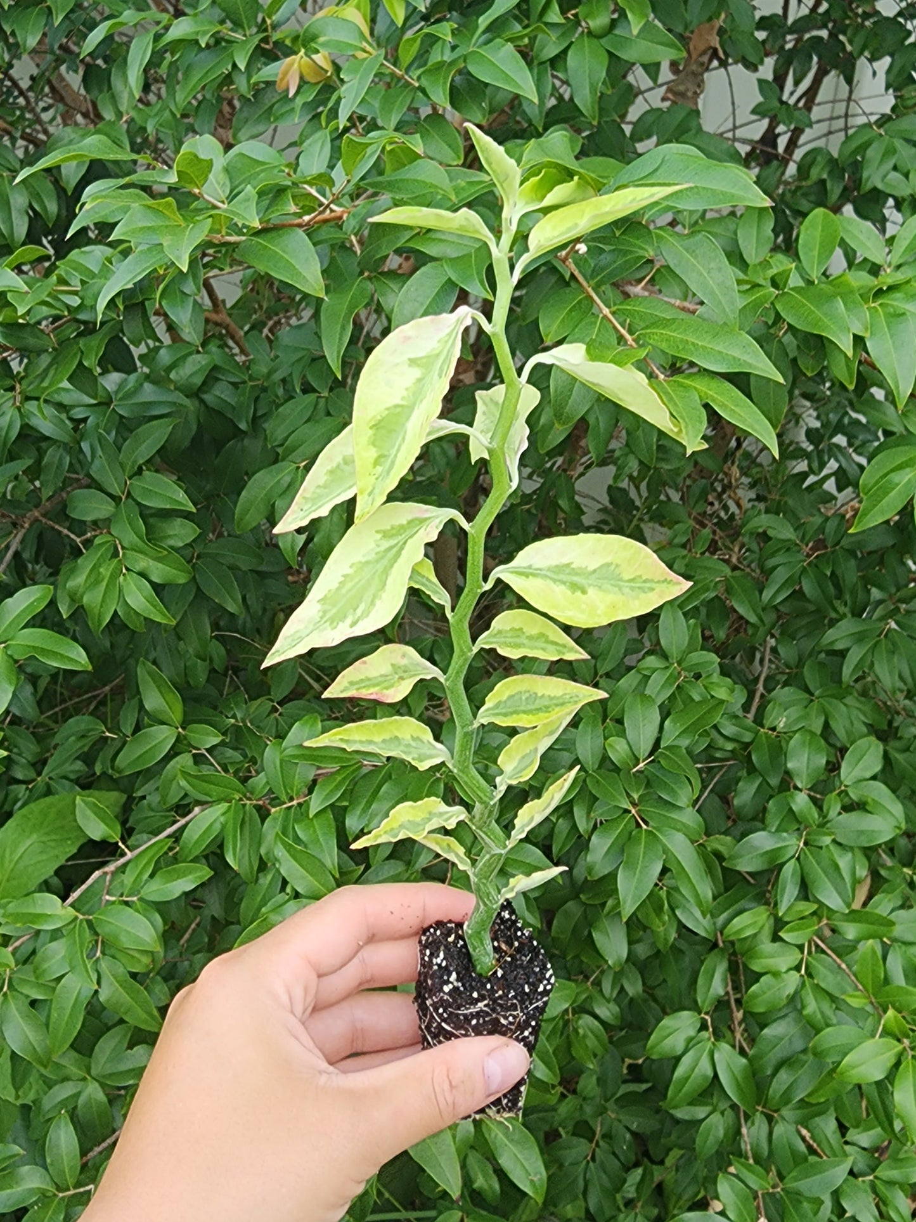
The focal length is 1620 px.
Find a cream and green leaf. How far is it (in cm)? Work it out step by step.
Location: (590, 578)
Opposite edges: (492, 573), (688, 585)
Size in pixels = sqrt((688 - 492)**2 + (585 - 573)**2) = 196 px
Physical size ~ 5.7 cm
Distance from the camera = focal length * physical size / size in pixels = 1620 * 5.7 / 196 = 47.1 cm
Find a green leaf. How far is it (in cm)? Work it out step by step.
Location: (402, 400)
Opposite edges: (358, 519), (438, 314)
Size in pixels = sqrt((438 - 358)**2 + (519 - 314)**2) = 220 px
Physical size ~ 5.8 cm
Distance from the camera = focal length * physical size / size in pixels = 1620 * 5.8 / 220 = 42.7 cm
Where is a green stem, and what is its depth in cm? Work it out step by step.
Location: (464, 642)
Opposite edges: (477, 966), (507, 238)
Size in pixels = sqrt((507 - 477)**2 + (966 - 238)**2) = 729 px
Physical size ~ 22.7 cm
Distance from the camera = focal length * physical size / size in pixels = 1620 * 22.7 / 729 = 50.4 cm
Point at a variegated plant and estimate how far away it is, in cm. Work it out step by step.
Location: (412, 528)
Opposite edges: (479, 968), (503, 149)
Size in pixels = sqrt((503 - 479)**2 + (968 - 149)**2) = 819 px
Physical size ~ 23.7 cm
Distance from the camera = focal length * physical size / size in pixels = 1620 * 23.7 / 819 = 46.9 cm
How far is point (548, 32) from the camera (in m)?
0.668
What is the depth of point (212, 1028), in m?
0.585
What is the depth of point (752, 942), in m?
0.688
